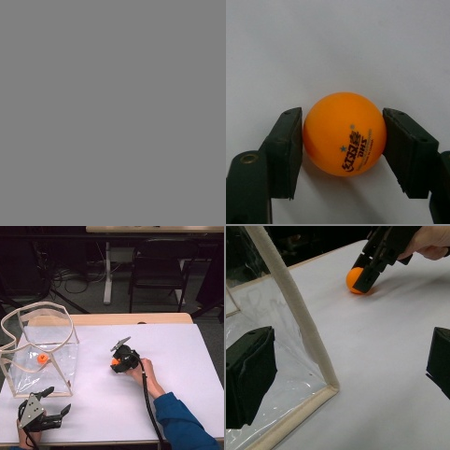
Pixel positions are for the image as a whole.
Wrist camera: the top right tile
From where this photo was taken, how far away is the orange ball seen at (345, 135)? Measure in cm. Return JSON.
=> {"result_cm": 7.3}
Is the breadth of the orange ball seen at (345, 135) smaller than 2 cm? Return JSON.
=> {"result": false}
